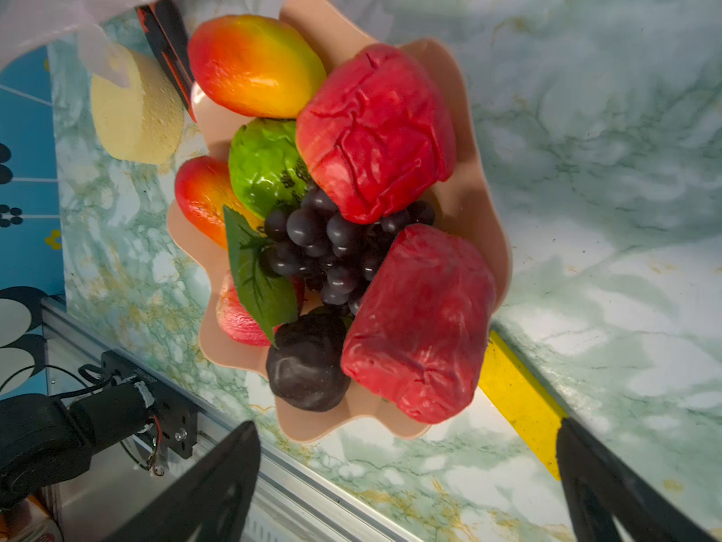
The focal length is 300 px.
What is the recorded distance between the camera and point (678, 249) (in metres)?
0.140

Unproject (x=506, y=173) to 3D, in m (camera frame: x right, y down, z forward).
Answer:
(0.095, -0.059, 0.182)

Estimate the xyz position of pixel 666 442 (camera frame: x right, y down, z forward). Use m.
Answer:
(0.179, 0.095, 0.154)

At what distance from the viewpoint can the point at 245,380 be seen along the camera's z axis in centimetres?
35.1

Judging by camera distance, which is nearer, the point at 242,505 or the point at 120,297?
the point at 242,505

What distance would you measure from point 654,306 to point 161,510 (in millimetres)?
222

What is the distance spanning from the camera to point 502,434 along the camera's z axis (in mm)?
206

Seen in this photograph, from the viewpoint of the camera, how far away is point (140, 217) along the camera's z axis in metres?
0.416

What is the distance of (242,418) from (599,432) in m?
0.342

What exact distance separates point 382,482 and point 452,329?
220mm

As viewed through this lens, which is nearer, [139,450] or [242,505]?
[242,505]

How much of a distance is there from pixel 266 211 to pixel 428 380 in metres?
0.137

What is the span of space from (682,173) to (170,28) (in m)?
0.428

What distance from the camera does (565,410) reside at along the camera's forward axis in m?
0.181

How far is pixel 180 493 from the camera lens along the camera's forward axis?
0.073 meters

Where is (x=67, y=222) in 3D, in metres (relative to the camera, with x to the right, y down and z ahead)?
(-0.425, -0.068, 0.519)

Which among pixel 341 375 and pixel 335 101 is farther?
pixel 341 375

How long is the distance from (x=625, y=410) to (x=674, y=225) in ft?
0.347

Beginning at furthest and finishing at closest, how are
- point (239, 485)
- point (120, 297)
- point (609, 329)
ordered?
1. point (120, 297)
2. point (609, 329)
3. point (239, 485)

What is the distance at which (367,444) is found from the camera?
27.3 cm

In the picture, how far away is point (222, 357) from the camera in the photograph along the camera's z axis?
0.252 meters

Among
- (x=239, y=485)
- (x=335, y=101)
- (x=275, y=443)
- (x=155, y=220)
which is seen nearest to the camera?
(x=239, y=485)

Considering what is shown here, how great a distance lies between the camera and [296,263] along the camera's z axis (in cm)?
17.7
